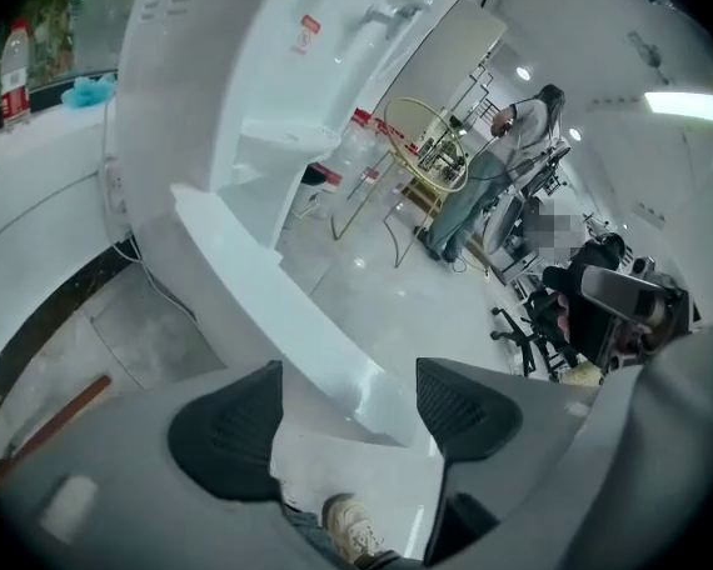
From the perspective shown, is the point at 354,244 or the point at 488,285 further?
the point at 488,285

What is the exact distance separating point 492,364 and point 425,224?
54.21 inches

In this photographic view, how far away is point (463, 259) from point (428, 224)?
21.36 inches

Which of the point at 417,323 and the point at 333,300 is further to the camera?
the point at 417,323

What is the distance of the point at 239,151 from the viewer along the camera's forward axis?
0.434 ft

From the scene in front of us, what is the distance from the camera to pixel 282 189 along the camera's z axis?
39.1 centimetres

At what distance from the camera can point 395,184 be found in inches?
50.46

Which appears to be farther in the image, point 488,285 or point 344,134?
point 488,285

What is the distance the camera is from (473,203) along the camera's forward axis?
110.8 centimetres

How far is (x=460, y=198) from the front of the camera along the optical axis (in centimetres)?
111.6

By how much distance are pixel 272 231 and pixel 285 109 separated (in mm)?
359

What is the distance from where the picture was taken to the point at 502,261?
2.754 m

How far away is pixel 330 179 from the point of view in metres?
0.738

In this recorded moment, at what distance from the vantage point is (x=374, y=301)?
2.585 feet

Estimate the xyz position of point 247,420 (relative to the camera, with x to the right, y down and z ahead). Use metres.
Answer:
(-0.042, 0.054, 0.059)

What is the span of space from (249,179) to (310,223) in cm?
70.6

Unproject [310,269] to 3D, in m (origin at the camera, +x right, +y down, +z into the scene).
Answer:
(-0.173, -0.059, 0.700)

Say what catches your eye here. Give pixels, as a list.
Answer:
- white ledge (19, 194)
